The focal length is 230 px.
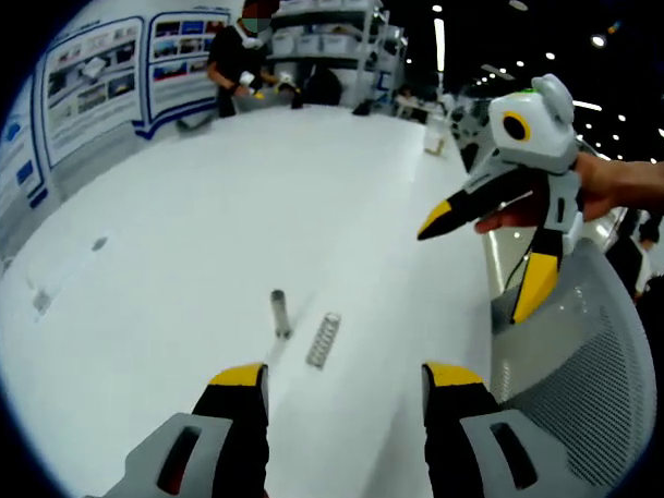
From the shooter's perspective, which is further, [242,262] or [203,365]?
[242,262]

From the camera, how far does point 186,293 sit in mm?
219

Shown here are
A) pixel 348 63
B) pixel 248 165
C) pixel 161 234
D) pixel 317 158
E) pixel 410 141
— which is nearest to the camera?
pixel 161 234

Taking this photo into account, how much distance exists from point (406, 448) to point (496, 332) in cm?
19.2

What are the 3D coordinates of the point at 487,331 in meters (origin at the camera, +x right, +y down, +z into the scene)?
(0.180, 0.095, 0.211)

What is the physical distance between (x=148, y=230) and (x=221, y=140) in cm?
51.2

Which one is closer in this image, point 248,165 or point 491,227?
point 491,227

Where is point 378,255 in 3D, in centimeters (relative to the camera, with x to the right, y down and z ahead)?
(6.0, 0.8, 29.3)

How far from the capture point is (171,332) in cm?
18.1

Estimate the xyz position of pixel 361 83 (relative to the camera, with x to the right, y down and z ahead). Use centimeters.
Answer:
(26.2, -159.2, 179.2)

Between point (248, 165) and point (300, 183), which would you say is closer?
point (300, 183)

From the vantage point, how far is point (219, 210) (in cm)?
34.1

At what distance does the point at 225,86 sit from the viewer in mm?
990

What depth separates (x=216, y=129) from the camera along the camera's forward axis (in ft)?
2.676

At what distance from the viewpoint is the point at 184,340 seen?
17.8 cm

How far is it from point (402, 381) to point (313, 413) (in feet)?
0.269

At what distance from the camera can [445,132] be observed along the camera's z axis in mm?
660

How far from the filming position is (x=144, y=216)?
32.0cm

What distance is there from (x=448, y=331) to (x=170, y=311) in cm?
29.9

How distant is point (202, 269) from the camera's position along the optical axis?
0.247 meters

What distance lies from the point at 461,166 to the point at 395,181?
409mm

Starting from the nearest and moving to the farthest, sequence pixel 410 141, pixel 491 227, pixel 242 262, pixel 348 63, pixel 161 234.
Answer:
pixel 491 227
pixel 242 262
pixel 161 234
pixel 410 141
pixel 348 63

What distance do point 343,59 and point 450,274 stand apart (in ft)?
8.275
